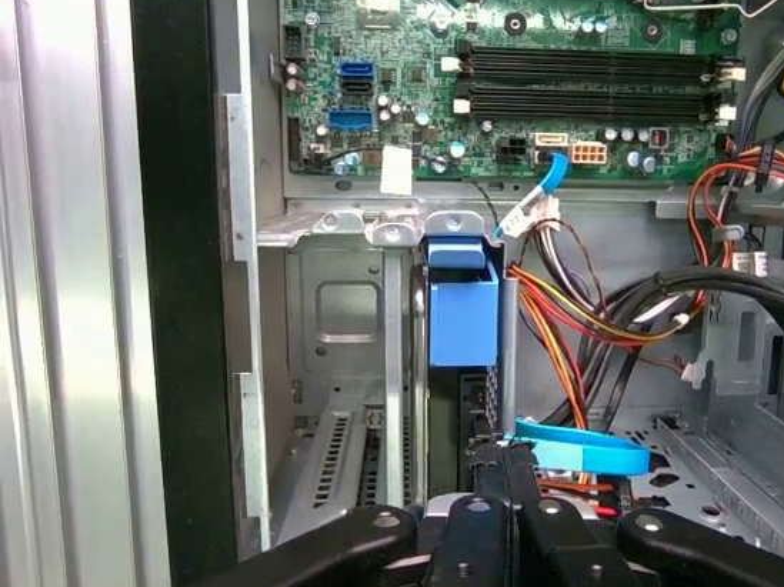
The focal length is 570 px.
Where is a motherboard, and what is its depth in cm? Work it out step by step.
Location: (487, 42)
Endpoints: (283, 47), (736, 47)
Apparent size = 736 - 283 = 453 px
Actual size: about 24.1 cm
Distance = focal length * actual size / apparent size = 570 * 24.1 / 453 = 30.3 cm
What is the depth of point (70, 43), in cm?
29.4
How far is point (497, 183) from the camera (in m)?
0.314
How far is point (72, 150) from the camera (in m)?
0.302
